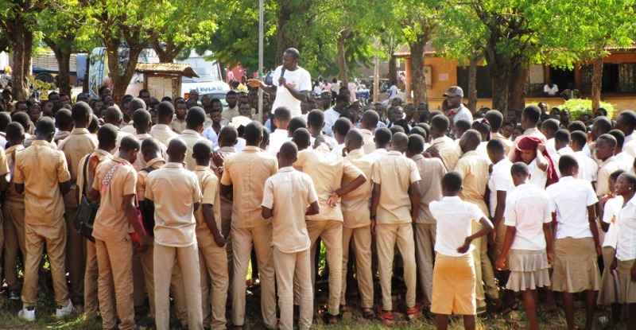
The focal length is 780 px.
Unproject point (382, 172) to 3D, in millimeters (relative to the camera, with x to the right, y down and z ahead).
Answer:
(644, 71, 7723)

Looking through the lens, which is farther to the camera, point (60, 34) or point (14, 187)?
point (60, 34)

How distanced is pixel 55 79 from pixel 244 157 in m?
33.2

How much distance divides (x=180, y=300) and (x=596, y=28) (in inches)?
420

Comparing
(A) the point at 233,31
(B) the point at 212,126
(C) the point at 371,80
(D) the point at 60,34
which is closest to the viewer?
(B) the point at 212,126

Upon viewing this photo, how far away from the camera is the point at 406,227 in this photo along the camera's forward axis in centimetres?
783

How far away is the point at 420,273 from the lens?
823 centimetres

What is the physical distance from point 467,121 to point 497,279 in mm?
1873

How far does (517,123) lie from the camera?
12.9 metres

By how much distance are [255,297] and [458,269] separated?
2457mm

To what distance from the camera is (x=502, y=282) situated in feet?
28.7

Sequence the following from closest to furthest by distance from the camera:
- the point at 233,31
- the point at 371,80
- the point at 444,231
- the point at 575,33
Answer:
the point at 444,231 → the point at 575,33 → the point at 233,31 → the point at 371,80

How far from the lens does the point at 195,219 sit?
7.12 metres

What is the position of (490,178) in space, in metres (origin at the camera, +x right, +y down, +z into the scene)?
(1.76, 0.14, 7.89)

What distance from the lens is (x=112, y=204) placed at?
22.9ft

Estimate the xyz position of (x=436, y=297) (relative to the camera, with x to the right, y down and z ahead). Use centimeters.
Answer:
(106, 118, 696)

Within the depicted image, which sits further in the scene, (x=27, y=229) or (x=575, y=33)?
(x=575, y=33)

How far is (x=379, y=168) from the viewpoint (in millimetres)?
7719

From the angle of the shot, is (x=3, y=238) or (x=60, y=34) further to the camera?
(x=60, y=34)

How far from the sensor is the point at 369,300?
798 cm

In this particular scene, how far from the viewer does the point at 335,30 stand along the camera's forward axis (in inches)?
776

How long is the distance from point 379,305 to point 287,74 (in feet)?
12.0

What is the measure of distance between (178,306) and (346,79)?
18.9 metres
